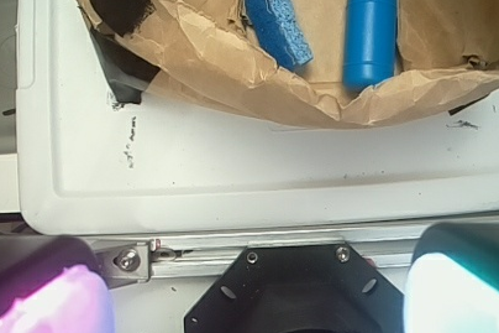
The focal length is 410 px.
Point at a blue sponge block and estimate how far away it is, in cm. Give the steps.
Pixel: (268, 0)
Edges: (254, 28), (293, 13)
Size in the image = √((293 − 254)² + (28 − 13)²) = 42 px
Physical size ≈ 2.7 cm
Depth = focal length × physical size ÷ size in the image = 410 × 2.7 ÷ 42 = 26.4 cm
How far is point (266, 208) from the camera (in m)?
0.276
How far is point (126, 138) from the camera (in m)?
0.285
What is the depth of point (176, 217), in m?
0.278
